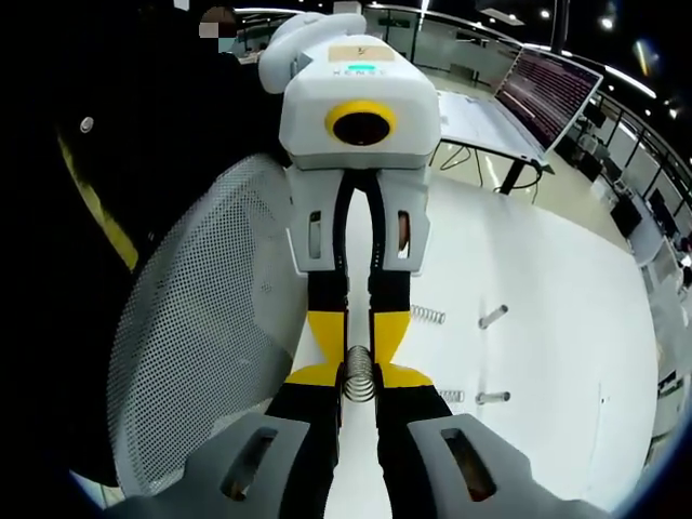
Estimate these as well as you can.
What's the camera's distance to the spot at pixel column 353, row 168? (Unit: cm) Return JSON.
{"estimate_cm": 12.2}
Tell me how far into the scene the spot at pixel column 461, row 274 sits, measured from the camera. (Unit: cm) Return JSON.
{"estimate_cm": 33.1}
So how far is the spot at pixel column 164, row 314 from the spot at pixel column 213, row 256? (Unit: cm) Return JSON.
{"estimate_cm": 7.7}
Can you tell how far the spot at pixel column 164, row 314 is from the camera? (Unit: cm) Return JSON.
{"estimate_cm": 14.9}
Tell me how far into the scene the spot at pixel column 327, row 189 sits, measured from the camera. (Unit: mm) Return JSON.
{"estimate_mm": 125}
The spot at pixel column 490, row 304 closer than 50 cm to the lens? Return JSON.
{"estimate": true}
